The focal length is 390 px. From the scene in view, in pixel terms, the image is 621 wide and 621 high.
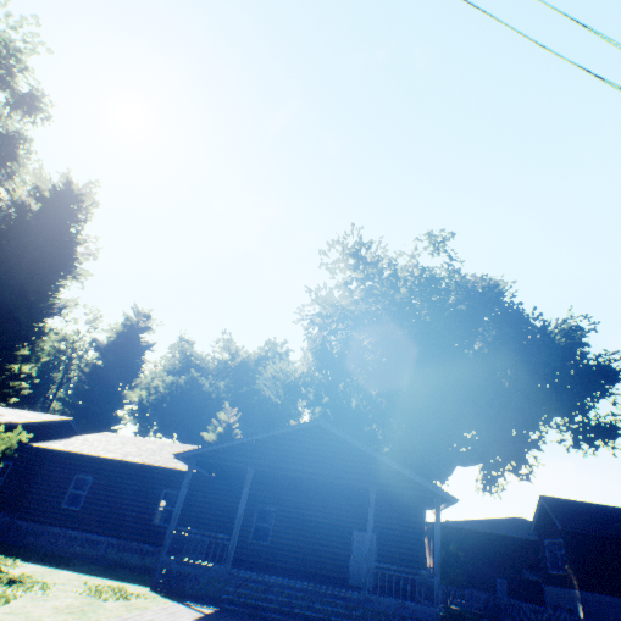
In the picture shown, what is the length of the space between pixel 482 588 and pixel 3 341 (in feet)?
168

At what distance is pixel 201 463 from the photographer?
56.4 feet

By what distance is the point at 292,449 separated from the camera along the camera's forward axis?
1642cm

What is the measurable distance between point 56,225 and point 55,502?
15.0m

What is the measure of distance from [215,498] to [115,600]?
29.0 ft

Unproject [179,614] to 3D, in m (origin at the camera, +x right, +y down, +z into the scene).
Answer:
(-3.63, 8.55, 11.25)

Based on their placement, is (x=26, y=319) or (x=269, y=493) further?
(x=269, y=493)

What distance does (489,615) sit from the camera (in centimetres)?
3005

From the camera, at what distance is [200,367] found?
240 ft

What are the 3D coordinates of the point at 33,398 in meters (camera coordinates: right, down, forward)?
(-29.71, 9.52, 43.59)

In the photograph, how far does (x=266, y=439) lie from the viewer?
54.8ft

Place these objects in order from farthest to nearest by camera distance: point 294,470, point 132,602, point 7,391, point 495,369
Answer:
point 495,369 → point 294,470 → point 7,391 → point 132,602

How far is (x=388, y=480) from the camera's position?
15.5 meters

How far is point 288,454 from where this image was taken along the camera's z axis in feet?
53.5

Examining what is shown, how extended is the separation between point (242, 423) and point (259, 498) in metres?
47.6

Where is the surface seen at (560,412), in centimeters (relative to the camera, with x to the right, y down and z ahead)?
(2135, 877, 3241)

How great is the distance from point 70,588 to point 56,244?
1164 centimetres

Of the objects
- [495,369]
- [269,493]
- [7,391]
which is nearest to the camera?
[7,391]

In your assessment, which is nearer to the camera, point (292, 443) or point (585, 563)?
point (292, 443)

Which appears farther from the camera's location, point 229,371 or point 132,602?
point 229,371

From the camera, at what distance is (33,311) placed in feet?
45.7

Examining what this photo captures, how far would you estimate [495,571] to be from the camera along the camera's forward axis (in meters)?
43.5

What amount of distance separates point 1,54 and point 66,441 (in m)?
35.3
